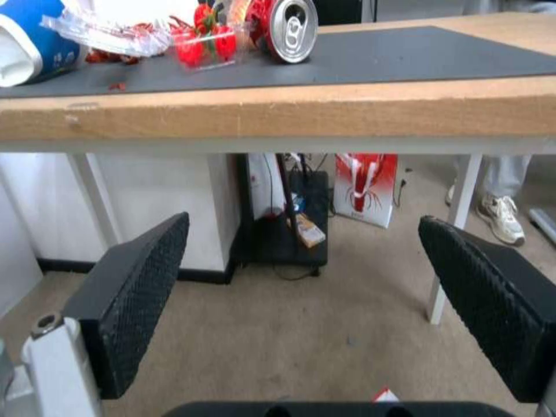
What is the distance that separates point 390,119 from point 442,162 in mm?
2004

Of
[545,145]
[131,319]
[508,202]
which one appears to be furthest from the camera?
[508,202]

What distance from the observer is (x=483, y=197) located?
1.375 metres

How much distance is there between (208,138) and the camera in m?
0.222

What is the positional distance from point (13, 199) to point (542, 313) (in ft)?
5.206

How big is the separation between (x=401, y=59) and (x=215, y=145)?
0.200 m

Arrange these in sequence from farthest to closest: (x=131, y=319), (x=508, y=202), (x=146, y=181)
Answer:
(x=508, y=202), (x=146, y=181), (x=131, y=319)

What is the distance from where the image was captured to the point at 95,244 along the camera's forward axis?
3.948 ft

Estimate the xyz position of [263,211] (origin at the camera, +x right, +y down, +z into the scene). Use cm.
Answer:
(-5.9, -0.1, 125.5)

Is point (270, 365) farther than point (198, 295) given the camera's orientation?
No

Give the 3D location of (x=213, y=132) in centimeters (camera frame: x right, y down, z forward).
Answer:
(-4.9, -4.6, 21.8)

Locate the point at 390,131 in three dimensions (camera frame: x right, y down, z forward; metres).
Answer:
(0.078, -0.041, 0.191)

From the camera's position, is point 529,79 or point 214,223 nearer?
point 529,79

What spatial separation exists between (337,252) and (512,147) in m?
1.105

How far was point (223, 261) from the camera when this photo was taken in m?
1.146

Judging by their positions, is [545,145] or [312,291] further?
[312,291]

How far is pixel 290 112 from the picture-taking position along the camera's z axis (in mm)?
202

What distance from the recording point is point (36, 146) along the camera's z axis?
0.866ft

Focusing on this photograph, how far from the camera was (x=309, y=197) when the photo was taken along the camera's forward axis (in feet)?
4.777

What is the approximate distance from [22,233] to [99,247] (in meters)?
0.327

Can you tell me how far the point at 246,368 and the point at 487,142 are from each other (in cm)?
84.9

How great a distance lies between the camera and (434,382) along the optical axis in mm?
811

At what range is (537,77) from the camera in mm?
190
